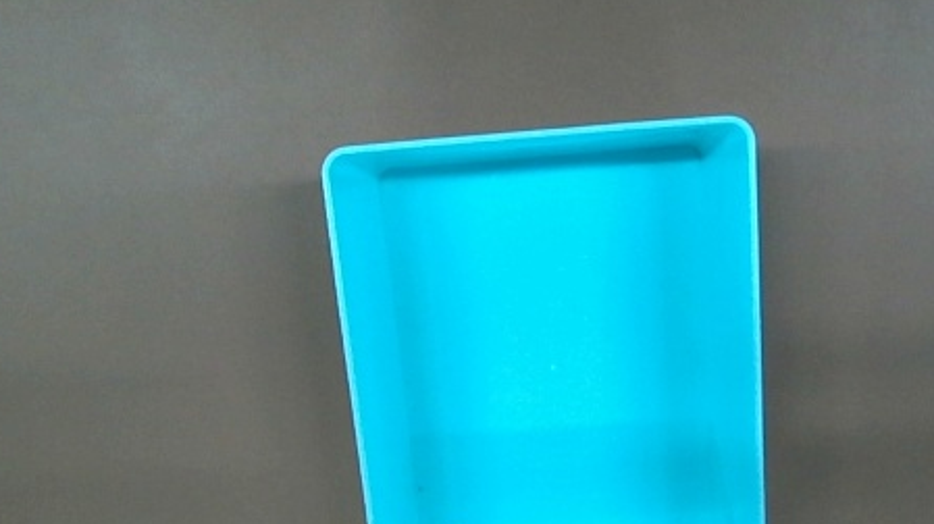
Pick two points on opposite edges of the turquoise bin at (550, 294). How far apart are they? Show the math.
Real size ≈ 24.0 cm
Edge pixels: (355, 407), (759, 376)
Apparent size = √((759 - 355)² + (407 - 376)²) = 405 px
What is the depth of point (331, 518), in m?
0.592
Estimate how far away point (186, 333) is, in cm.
56.7
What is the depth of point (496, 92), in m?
0.532
